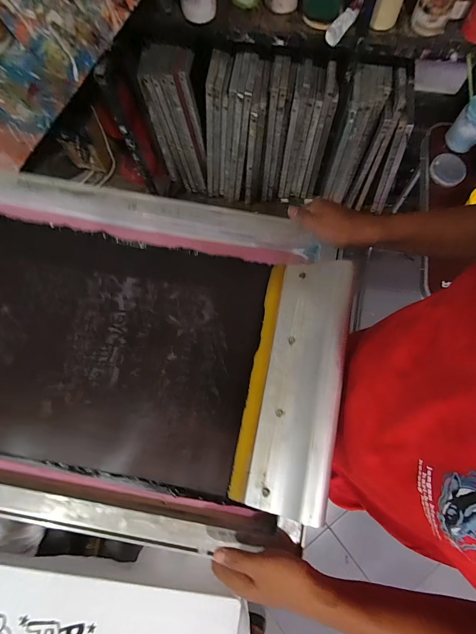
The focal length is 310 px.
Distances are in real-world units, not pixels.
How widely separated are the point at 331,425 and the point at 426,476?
122mm

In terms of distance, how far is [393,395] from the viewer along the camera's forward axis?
29.7 centimetres

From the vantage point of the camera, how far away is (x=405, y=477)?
0.857 feet

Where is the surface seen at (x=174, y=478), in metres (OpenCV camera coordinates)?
(-0.082, 0.217, 0.384)

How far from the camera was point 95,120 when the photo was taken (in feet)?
4.60

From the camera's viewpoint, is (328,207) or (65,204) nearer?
(328,207)

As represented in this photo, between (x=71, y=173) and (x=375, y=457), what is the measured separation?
1.76 meters

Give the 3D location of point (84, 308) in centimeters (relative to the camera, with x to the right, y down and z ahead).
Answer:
(-22.4, -0.6, 47.2)

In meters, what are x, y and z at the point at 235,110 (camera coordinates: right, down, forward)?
(-0.001, -0.678, 1.137)

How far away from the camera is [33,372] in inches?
17.52

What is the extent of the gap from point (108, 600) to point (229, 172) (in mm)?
1441

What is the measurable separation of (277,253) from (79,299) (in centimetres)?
30.6

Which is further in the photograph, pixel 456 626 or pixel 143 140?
pixel 143 140

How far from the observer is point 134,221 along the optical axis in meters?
0.51

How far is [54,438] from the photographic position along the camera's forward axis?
0.41 meters

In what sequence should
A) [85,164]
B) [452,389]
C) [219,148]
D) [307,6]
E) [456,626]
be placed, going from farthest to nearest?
[85,164], [219,148], [307,6], [456,626], [452,389]

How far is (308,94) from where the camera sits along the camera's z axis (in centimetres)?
110.9

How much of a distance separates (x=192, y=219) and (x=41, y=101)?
38.67 inches

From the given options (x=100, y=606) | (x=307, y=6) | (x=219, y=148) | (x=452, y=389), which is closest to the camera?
(x=452, y=389)

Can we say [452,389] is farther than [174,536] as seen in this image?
No

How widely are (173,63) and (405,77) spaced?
31.62 inches

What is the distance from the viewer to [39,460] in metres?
0.40

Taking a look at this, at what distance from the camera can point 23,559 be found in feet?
1.52
